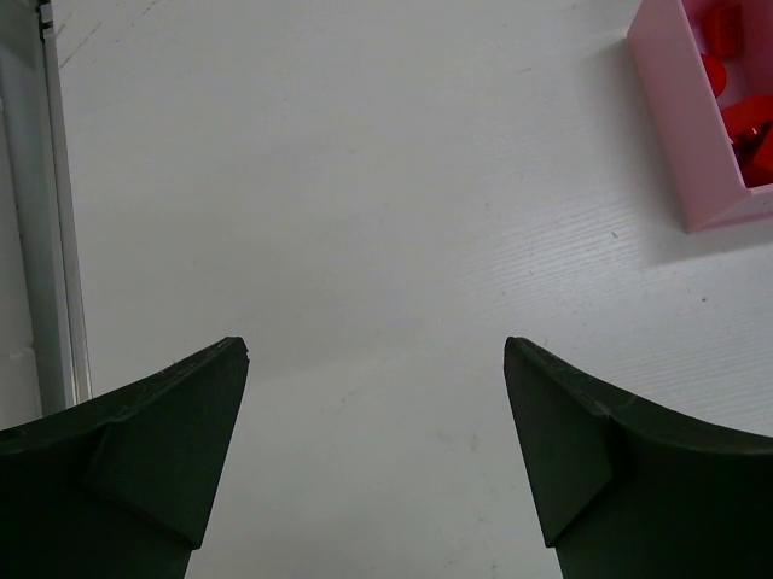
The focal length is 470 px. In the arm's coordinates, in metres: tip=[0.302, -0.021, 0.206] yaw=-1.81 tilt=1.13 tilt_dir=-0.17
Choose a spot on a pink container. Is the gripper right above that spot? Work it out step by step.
Pink container: pixel (664, 35)
Going straight down, the gripper lands at: (422, 381)
Error right in the picture ≈ 0.171 m
Error up in the picture ≈ 0.220 m
Picture right, in the arm's axes = (cos(yaw), sin(yaw)) = (cos(-1.81), sin(-1.81)) = (-0.237, -0.972)
Picture up, in the arm's axes = (-sin(yaw), cos(yaw)) = (0.972, -0.237)
Move = error right * picture right + error up * picture up = 0.171 * (-0.237, -0.972) + 0.220 * (0.972, -0.237) = (0.173, -0.218) m
Goal = tip + move = (0.302, -0.021) + (0.173, -0.218) = (0.475, -0.239) m
Distance to move = sqrt(0.173^2 + (-0.218)^2) = 0.278 m
Lined up (within 0.02 m)? 0.278 >= 0.02, so no
